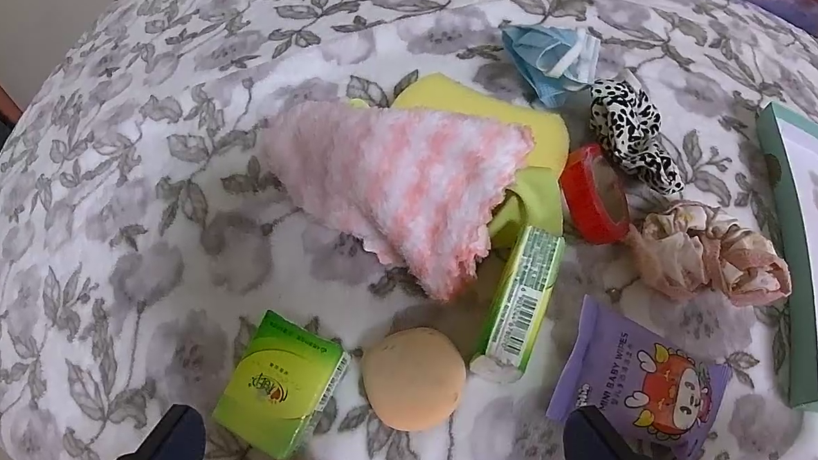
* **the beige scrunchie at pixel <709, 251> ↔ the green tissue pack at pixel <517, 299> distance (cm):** 12.9
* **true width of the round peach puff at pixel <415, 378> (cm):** 4.9
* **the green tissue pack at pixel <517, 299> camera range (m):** 0.170
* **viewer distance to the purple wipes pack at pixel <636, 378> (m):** 0.178
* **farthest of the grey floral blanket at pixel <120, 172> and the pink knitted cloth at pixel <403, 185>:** grey floral blanket
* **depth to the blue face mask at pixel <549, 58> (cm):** 21.2
